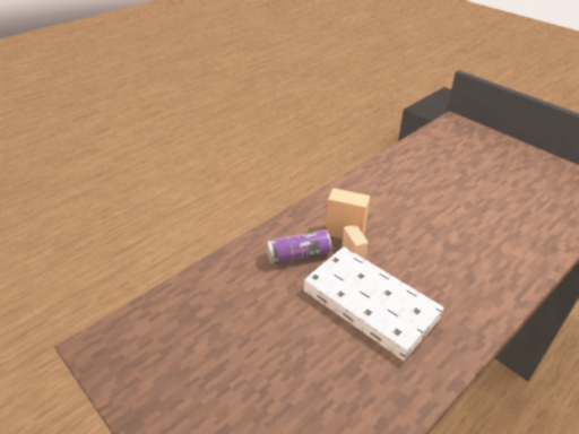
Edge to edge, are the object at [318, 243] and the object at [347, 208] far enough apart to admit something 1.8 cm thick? yes
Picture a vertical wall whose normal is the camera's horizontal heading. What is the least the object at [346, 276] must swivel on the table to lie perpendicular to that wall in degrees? about 47 degrees
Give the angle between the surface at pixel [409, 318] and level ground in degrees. about 0 degrees
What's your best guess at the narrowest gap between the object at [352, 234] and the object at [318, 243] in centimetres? about 3.5 cm
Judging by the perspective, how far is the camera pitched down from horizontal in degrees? about 41 degrees
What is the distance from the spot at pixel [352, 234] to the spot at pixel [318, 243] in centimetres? about 7.5 cm
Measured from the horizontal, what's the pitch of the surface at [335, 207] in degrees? about 89 degrees
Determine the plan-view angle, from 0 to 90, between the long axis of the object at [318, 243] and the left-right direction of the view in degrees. about 15 degrees
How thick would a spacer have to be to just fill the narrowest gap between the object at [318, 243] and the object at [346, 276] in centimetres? about 2.1 cm
